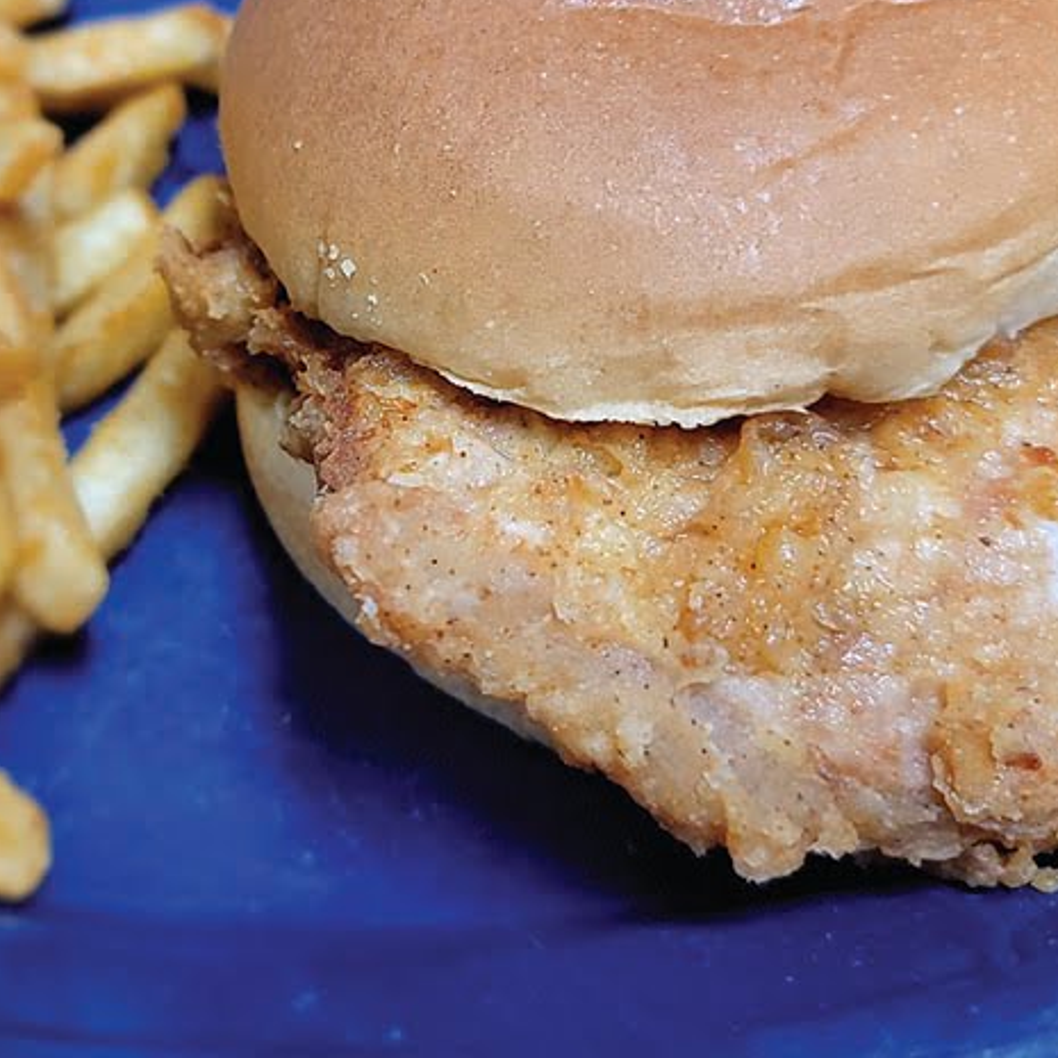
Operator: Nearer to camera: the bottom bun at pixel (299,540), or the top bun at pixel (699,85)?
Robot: top bun
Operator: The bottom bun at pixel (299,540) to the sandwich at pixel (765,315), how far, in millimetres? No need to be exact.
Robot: 70
